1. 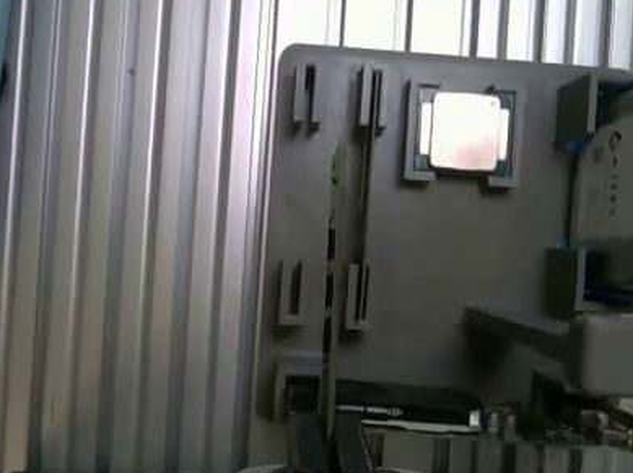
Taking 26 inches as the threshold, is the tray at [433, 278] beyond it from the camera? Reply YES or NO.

NO

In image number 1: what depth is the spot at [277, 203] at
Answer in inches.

14.5

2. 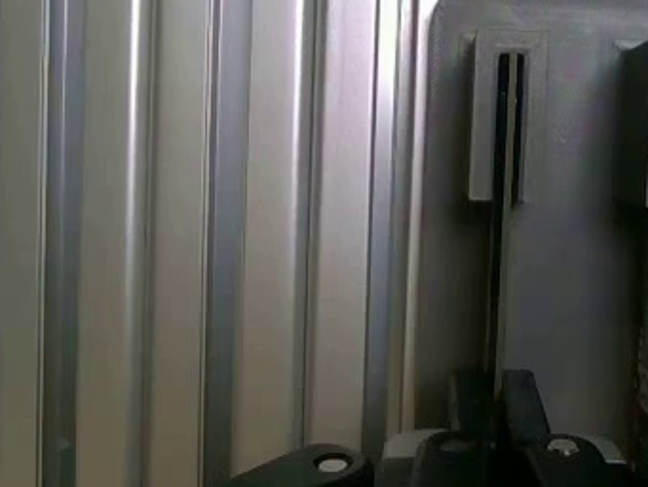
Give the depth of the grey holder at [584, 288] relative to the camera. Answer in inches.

6.7

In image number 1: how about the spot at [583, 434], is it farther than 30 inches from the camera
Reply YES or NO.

NO

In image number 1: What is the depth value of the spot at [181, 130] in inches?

14.6

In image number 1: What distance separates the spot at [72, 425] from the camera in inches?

14.1

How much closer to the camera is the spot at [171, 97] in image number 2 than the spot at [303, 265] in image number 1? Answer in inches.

6.9

